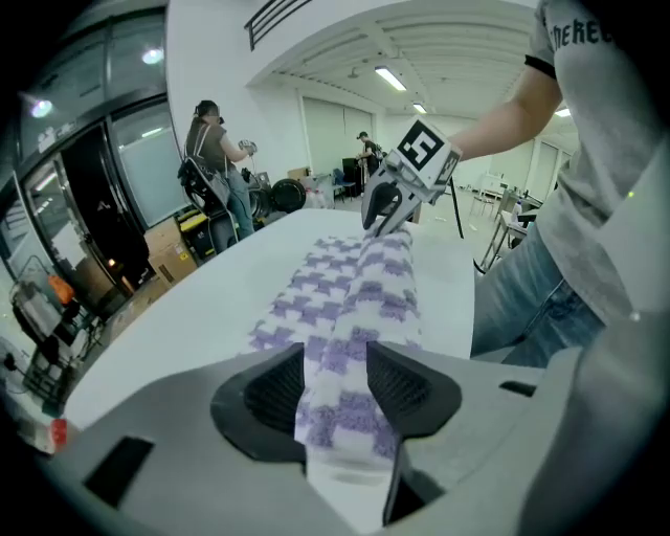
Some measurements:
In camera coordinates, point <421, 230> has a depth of 37.7 cm.
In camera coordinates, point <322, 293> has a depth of 23.5 cm.
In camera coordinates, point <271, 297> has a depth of 23.6 cm.
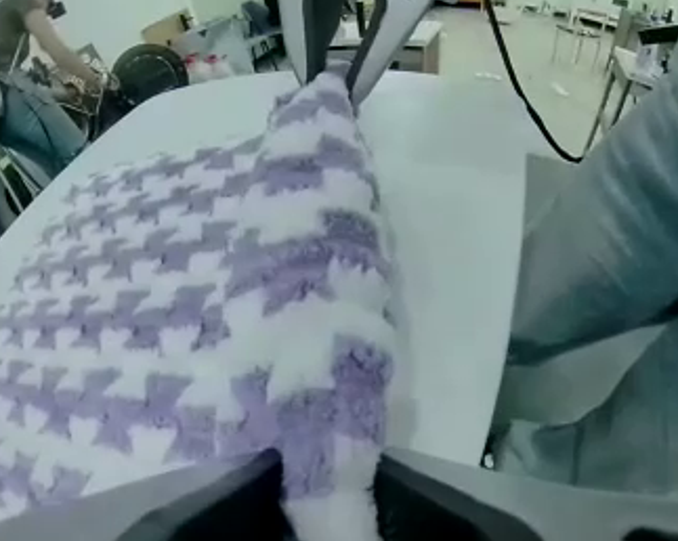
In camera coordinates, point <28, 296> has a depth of 20.4 cm.
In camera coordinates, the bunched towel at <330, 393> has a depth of 10.2 cm.
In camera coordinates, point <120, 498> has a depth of 5.4 cm.
